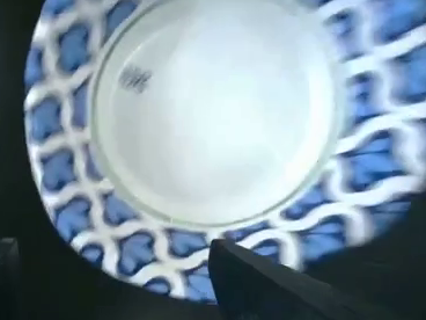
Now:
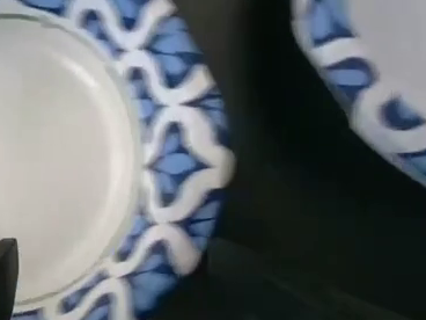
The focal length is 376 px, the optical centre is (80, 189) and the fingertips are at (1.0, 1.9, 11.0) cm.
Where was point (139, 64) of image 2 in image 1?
[374, 73]
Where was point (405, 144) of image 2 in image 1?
out of view
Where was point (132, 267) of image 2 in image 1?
[302, 227]
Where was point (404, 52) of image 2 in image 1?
out of view
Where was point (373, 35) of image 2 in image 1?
out of view
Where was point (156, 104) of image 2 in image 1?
[375, 111]
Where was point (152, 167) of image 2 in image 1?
[347, 158]
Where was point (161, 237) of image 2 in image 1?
[340, 213]
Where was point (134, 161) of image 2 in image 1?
[325, 149]
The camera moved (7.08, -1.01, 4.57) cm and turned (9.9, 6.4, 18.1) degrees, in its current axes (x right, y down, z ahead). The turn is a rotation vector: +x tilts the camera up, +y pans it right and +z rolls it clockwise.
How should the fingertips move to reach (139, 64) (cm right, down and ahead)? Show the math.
Same point in image 1: (374, 73)
Lens distortion: small
With the camera's turn undone = (374, 73) rotated by (-9.9, -6.4, -18.1) degrees = (265, 77)
Shift in x = 265 − 139 = 126 px
Pixels from centre = 265 − 80 = 185 px
Depth = (focal length × move right − pixels from centre × move ahead) / shift = (376 × 7.08 − 185 × 4.57) / 126 = (2662.08 − 845.45) / 126 = 1816.63 / 126 = 14.4 cm
Right of the camera = (x − centre x) × depth / focal length = (139 − 80) × 14.4 / 376 = 2.3 cm
Down from the camera = (y − centre y) × depth / focal length = (64 − 189) × 14.4 / 376 = -4.8 cm
Offset = (right, down, depth) − fingertips = (2.3, -4.8, 14.4) − (1.0, 1.9, 11.0) = (1.3, -6.7, 3.4) cm
Would the fingertips close on that exact spot? no
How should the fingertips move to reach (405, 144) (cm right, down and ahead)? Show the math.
Same point in image 1: out of view, so can't triangulate
Estimated depth ≈ 11.1 cm
Right of the camera = (x − centre x) × depth / focal length = (405 − 80) × 11.1 / 376 = 9.6 cm
Down from the camera = (y − centre y) × depth / focal length = (144 − 189) × 11.1 / 376 = -1.3 cm
Offset = (right, down, depth) − fingertips = (9.6, -1.3, 11.1) − (1.0, 1.9, 11.0) = (8.6, -3.2, 0.1) cm
Would the fingertips close on that exact spot? no
